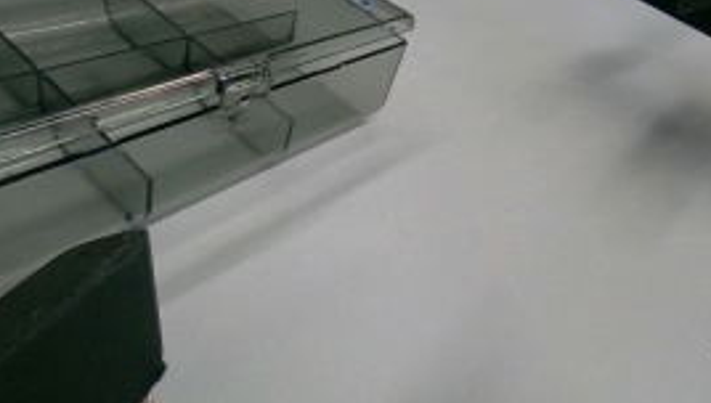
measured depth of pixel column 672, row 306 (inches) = 9
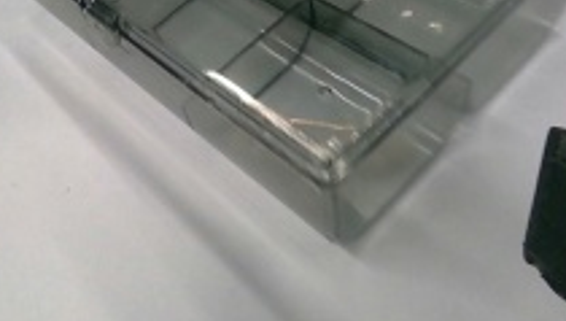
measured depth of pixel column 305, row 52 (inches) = 9
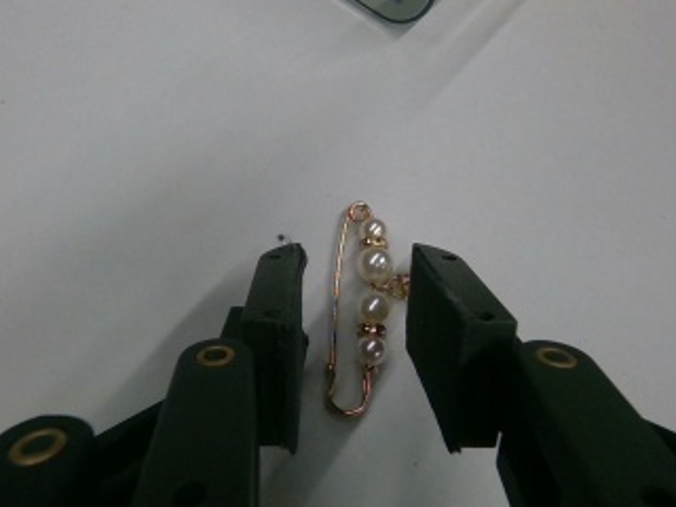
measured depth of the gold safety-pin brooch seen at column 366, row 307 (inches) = 5
